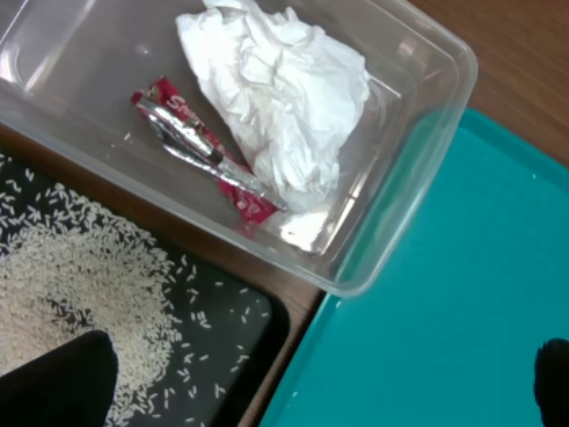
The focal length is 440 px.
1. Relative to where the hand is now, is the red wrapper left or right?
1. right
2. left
2. left
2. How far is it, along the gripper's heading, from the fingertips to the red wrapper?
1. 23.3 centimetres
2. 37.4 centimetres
1. 23.3 centimetres
